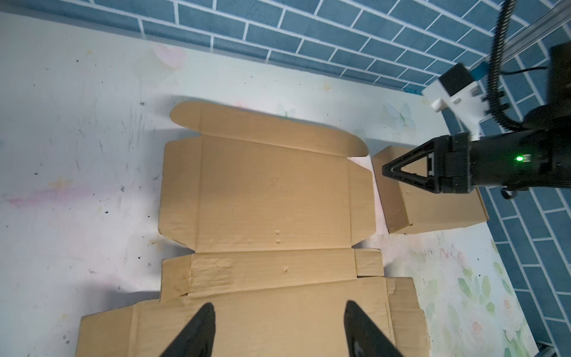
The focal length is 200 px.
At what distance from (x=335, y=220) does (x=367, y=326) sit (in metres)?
0.30

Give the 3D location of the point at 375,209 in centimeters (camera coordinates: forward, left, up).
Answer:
(43.3, -21.2, -2.9)

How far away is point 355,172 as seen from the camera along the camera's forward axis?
402 millimetres

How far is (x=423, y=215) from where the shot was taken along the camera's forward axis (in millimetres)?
403

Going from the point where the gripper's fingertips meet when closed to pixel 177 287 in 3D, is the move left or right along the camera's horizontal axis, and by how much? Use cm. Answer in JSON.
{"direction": "left", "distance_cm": 12.2}

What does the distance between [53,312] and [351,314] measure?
1.045 ft

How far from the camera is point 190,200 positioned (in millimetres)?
273

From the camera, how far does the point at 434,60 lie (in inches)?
22.31

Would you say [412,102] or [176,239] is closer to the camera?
[176,239]

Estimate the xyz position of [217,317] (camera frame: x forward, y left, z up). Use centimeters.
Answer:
(26.1, 7.9, -14.9)

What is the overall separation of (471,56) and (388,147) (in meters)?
0.45

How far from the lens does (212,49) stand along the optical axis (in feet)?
1.39

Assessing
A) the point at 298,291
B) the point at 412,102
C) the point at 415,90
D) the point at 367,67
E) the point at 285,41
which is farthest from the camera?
the point at 415,90

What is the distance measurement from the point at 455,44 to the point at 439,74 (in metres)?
0.11

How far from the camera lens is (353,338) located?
0.08m

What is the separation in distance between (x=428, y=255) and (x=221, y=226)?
46.2 centimetres

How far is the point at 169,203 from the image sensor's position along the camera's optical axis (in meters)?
0.26

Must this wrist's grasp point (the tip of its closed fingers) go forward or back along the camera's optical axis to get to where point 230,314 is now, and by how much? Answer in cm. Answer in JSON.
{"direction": "forward", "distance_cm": 17.3}

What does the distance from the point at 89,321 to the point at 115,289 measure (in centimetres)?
4.7

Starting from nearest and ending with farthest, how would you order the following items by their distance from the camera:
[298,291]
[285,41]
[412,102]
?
1. [298,291]
2. [285,41]
3. [412,102]

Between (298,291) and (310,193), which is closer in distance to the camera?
(298,291)

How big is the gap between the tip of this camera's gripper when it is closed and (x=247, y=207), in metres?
0.22

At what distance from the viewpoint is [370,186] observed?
40.9 cm

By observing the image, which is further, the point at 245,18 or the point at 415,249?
the point at 415,249

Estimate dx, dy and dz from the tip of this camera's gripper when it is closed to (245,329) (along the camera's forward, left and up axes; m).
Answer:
(0.174, 0.042, -0.116)

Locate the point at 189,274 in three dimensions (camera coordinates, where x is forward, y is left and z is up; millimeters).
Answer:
(254, 112, -94)

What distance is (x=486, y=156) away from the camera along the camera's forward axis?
229 millimetres
